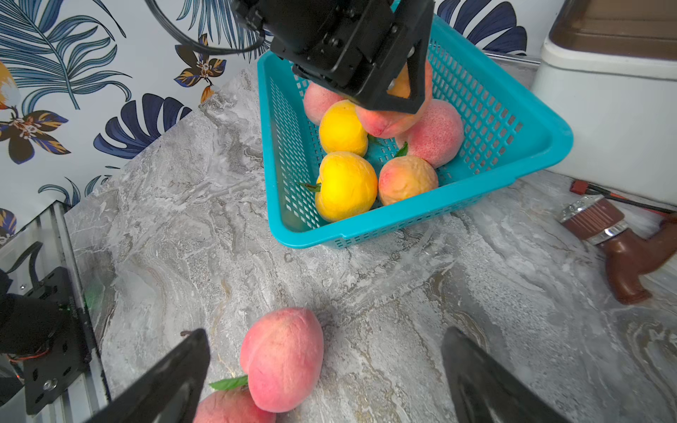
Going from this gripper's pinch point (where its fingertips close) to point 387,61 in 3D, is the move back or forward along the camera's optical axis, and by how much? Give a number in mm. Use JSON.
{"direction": "forward", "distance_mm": 63}

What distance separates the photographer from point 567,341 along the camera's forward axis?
206mm

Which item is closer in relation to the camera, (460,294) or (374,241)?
(460,294)

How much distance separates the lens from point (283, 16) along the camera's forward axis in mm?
141

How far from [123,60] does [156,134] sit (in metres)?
0.153

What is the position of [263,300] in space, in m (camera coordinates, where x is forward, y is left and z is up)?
(0.292, 0.079, -0.108)

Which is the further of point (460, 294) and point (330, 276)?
point (330, 276)

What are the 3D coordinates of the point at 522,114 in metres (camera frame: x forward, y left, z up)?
(0.216, -0.178, 0.079)

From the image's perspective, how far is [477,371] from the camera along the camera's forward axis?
7.6cm

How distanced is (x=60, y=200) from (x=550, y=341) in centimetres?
85.3

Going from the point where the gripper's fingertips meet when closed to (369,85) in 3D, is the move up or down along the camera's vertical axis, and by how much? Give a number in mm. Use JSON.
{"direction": "up", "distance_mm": 127}

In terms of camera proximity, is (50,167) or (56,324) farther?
(50,167)

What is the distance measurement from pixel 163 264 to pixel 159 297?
48mm

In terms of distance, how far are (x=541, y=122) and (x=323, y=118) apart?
0.234 metres

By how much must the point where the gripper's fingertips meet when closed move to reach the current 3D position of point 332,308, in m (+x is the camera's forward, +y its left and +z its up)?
(0.172, -0.004, -0.056)

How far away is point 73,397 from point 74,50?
1.768ft

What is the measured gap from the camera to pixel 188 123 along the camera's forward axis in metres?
0.545

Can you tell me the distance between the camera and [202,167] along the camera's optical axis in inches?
17.85

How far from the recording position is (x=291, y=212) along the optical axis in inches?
9.52

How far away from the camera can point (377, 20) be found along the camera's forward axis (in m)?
0.151

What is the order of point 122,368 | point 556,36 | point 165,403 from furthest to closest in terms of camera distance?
point 122,368 > point 556,36 > point 165,403

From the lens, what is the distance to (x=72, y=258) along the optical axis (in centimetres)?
41.4

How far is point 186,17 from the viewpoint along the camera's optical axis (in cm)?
53.9

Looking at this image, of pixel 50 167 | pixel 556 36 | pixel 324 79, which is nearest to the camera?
pixel 324 79

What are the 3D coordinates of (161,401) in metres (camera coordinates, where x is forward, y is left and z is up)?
(0.068, 0.048, -0.052)

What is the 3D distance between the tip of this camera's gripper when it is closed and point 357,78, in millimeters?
152

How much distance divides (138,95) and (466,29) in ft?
2.294
